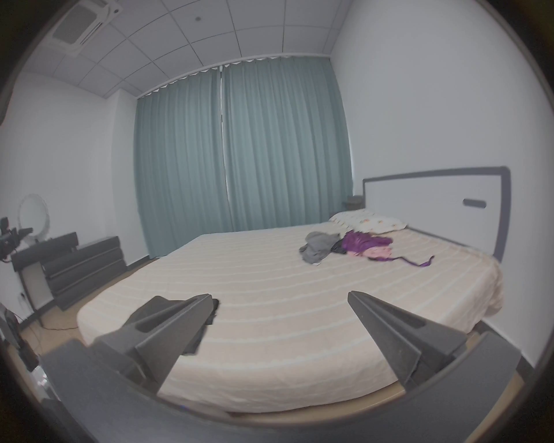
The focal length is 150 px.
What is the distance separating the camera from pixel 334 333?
0.321 m

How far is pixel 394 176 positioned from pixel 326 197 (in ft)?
3.110

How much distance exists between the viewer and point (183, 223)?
198.6cm

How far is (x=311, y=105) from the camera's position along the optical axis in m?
1.678

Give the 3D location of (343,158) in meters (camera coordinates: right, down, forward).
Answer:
(0.900, -0.855, 1.827)

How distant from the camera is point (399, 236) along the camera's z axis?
86.9 cm

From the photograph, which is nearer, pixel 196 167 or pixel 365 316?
pixel 365 316

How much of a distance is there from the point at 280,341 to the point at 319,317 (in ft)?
0.448

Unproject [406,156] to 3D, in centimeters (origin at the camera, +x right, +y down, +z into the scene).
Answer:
(102.9, -51.4, 88.8)

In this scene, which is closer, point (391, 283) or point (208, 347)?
point (208, 347)

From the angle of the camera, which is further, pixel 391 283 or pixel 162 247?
pixel 162 247

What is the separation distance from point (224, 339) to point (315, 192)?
6.068 ft

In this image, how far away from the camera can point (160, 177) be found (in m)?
1.856

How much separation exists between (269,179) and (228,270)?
4.555 ft

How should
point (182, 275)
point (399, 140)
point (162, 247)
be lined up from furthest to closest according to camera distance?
point (162, 247) → point (399, 140) → point (182, 275)

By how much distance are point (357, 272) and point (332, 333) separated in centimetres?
34.7

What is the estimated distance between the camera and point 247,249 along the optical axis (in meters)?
1.038

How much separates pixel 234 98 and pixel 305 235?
6.629 ft

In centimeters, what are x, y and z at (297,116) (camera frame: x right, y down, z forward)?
(28.2, -138.6, 170.8)

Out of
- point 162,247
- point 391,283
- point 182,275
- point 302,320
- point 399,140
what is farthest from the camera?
point 162,247

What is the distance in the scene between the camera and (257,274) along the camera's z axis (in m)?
0.683

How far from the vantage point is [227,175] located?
184.9 centimetres

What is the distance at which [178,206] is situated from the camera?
6.354ft
